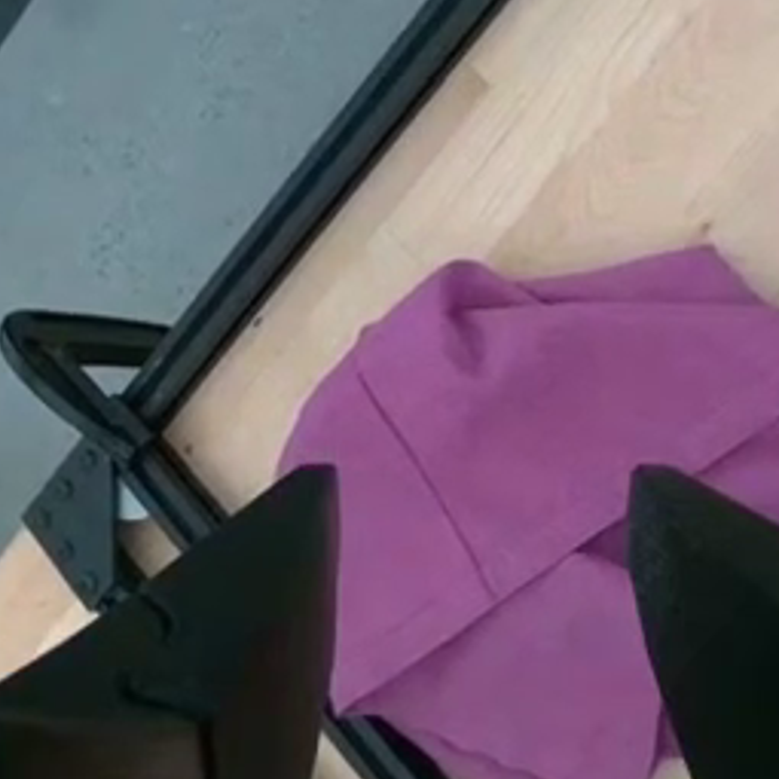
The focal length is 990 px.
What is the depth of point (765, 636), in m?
0.075
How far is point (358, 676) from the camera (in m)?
0.381
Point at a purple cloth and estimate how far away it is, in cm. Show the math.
Position in the image: (517, 386)
Edge pixels: (371, 713), (753, 297)
Size in pixels = sqrt((753 - 371)^2 + (713 - 297)^2) = 565 px
Physical size ≈ 21.7 cm
Distance from the camera = focal length * physical size / size in pixels = 990 * 21.7 / 565 = 38.0 cm
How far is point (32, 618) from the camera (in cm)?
49.0
